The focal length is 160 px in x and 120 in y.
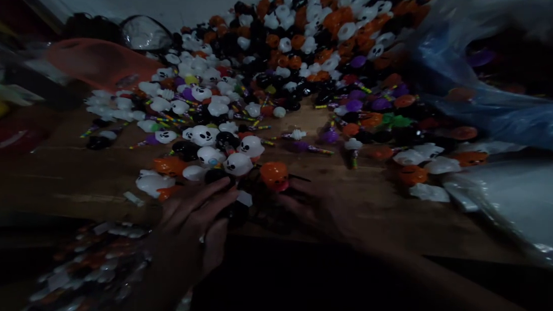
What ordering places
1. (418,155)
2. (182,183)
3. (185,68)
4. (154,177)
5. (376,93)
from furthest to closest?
1. (376,93)
2. (185,68)
3. (418,155)
4. (182,183)
5. (154,177)

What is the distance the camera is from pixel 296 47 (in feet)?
1.478

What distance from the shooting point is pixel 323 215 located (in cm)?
19.0

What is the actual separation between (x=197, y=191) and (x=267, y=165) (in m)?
0.084

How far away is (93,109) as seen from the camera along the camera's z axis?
1.276 feet

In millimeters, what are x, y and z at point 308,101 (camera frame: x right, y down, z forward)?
(82, -188, 428)

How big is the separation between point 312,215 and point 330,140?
8.25 inches

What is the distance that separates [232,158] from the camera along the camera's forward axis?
19.7 cm

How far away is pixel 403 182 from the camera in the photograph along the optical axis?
303 millimetres

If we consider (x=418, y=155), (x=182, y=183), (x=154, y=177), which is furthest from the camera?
(x=418, y=155)

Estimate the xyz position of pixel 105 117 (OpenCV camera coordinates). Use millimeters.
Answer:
(-454, -135, 381)

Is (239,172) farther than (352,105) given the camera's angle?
No

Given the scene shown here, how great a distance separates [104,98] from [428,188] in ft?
2.678

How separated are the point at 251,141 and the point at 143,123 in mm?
321

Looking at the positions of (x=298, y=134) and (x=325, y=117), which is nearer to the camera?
(x=298, y=134)

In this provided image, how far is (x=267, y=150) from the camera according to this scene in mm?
344

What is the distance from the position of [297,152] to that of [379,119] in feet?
0.649

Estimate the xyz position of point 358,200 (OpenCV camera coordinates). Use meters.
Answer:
(0.141, 0.104, 0.286)

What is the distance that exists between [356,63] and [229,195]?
495 mm

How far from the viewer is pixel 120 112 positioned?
341mm

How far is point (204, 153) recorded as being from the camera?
0.700 ft

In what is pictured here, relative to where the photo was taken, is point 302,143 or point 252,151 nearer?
point 252,151

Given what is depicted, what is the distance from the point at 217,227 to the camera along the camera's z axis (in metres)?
0.138
